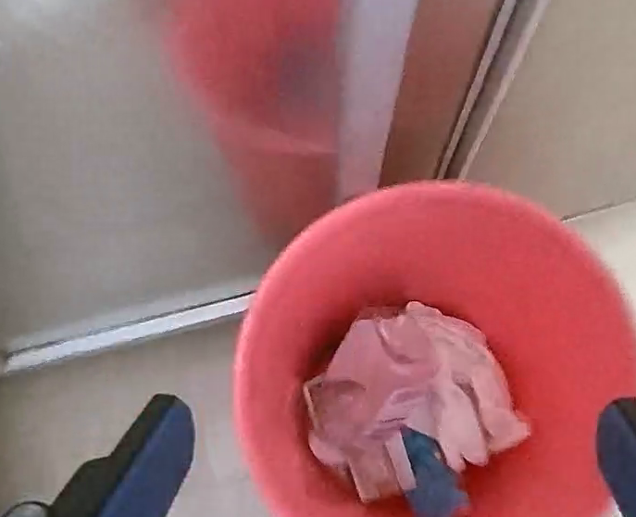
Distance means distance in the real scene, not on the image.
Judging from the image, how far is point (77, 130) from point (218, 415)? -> 27.7 centimeters.
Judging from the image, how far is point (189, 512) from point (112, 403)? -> 10.4 centimeters.
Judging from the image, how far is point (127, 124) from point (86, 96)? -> 2.4 centimeters.
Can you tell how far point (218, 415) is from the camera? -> 42.5 centimeters.
